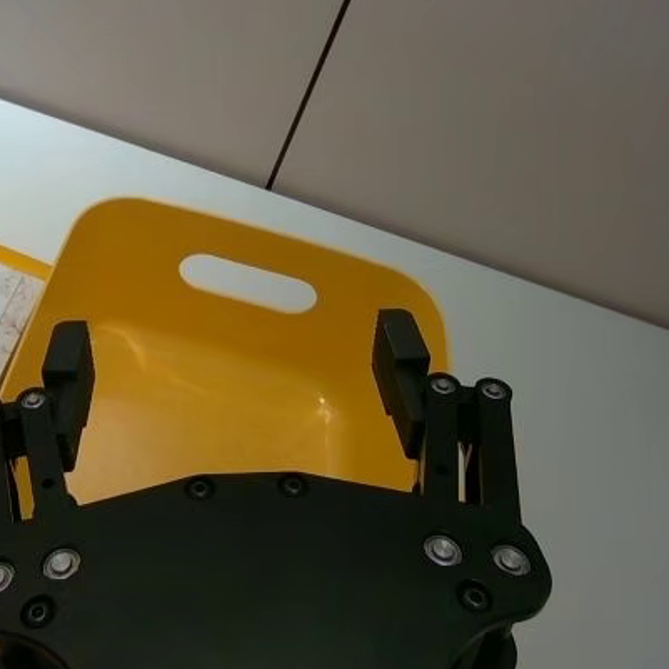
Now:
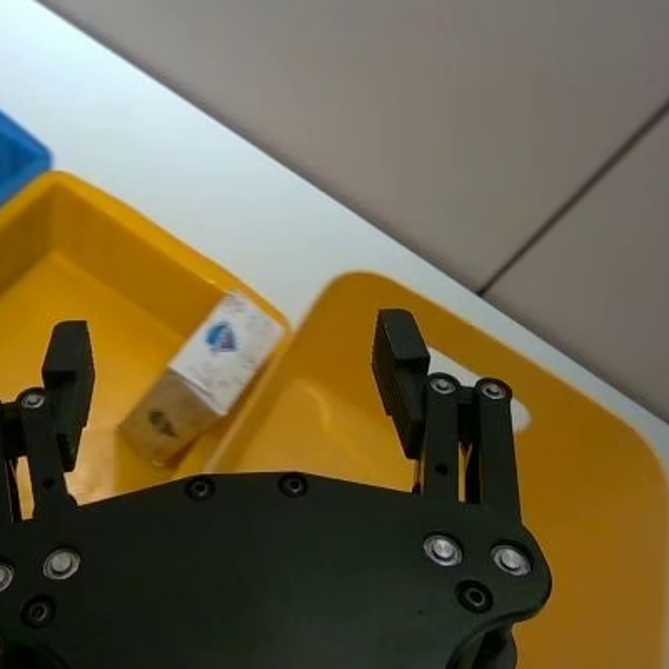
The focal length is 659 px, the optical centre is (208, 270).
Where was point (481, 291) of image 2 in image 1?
[267, 184]
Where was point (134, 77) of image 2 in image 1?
out of view
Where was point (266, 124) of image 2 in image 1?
[11, 74]
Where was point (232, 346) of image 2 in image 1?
out of view
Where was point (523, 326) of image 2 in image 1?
[315, 207]
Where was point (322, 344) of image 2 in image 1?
[108, 283]
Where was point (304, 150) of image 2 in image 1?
[59, 92]
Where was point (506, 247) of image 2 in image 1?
[275, 137]
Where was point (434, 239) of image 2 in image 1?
[210, 147]
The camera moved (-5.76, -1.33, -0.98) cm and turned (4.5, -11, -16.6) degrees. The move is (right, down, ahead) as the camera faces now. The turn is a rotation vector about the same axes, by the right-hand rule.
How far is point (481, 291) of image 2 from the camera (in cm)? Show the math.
In image 1: (267, 184)
Lens distortion: small
With the camera's turn undone = (267, 184) rotated by (-4.5, 11, 16.6) degrees = (412, 273)
Shift in x = 412 - 481 = -69 px
Pixels from centre = 412 - 208 = 204 px
Depth = (focal length · move right - pixels from centre · move ahead) / shift = (659 · (-5.76) - 204 · (-0.98)) / (-69) = (-3795.84 - (-199.92)) / (-69) = -3595.92 / (-69) = 52.1 cm
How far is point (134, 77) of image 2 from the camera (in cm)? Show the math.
In image 1: out of view, so can't triangulate
Depth by eye ≈ 57.2 cm
